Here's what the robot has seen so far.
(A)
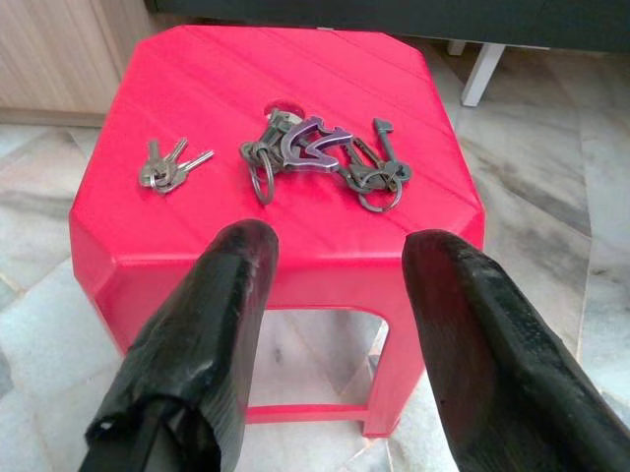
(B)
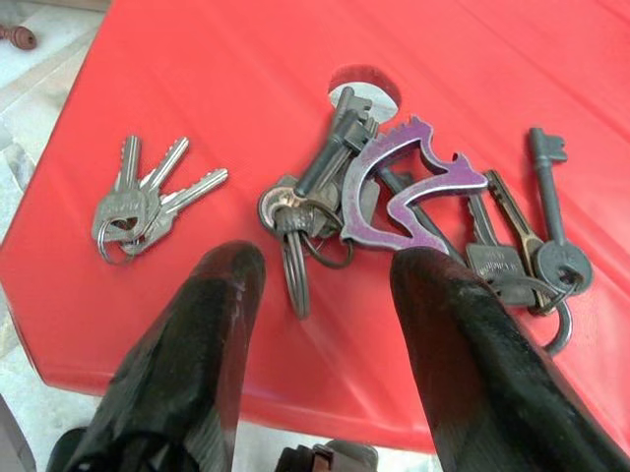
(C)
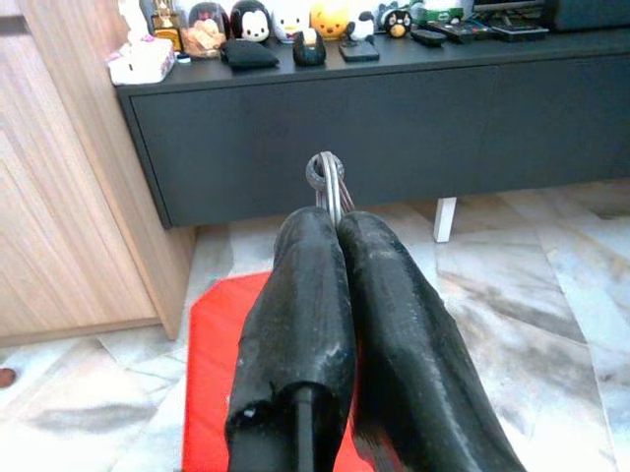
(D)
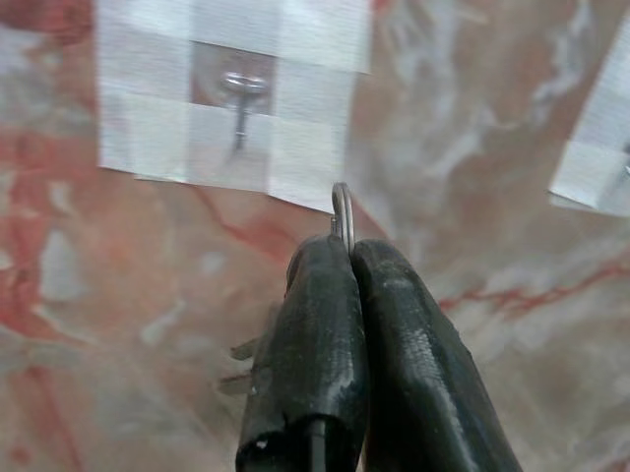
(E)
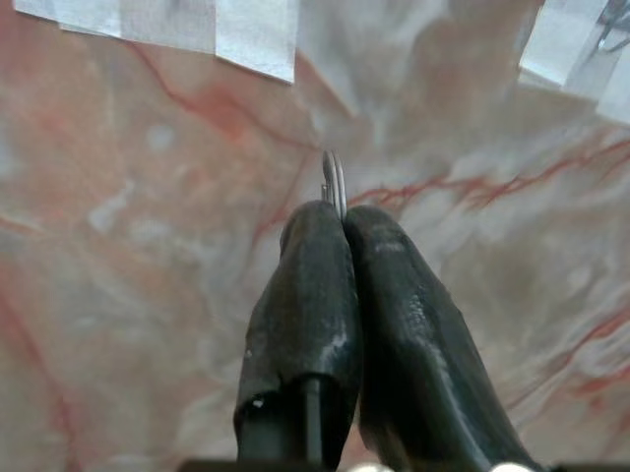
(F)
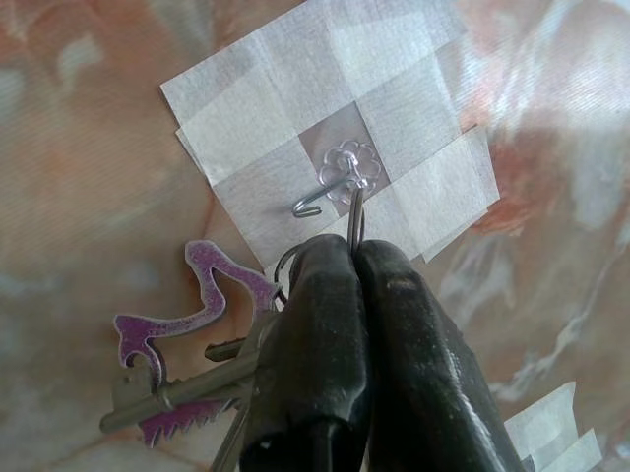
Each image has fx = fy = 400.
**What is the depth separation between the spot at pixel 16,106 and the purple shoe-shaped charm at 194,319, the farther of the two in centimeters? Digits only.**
3.1

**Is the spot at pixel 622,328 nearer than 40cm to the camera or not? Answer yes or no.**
Yes.

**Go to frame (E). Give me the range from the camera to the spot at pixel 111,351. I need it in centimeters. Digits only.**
21.7

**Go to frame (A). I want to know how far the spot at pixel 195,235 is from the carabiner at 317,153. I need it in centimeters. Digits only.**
9.3

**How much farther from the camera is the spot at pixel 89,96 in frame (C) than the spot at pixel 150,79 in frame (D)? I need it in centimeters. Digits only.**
54.3

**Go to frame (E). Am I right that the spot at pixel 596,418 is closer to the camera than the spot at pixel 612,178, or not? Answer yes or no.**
No.

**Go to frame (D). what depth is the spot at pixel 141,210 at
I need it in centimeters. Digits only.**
17.2

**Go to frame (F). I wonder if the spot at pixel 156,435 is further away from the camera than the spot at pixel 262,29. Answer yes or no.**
Yes.

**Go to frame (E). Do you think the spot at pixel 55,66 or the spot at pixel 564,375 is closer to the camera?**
spot at pixel 55,66

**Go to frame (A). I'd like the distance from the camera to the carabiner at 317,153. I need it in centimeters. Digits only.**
25.8

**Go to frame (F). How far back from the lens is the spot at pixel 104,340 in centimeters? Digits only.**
13.1

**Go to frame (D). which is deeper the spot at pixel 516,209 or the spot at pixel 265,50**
spot at pixel 516,209

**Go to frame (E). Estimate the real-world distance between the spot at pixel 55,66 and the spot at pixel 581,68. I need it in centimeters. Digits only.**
24.6

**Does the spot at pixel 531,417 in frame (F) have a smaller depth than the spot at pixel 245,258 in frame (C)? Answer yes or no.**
Yes.

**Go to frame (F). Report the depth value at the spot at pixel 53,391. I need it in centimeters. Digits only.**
13.3

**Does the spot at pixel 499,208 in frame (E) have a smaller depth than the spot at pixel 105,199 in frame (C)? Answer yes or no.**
Yes.

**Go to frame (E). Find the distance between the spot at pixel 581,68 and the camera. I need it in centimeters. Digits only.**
20.4

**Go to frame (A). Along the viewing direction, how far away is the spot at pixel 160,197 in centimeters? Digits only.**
25.1

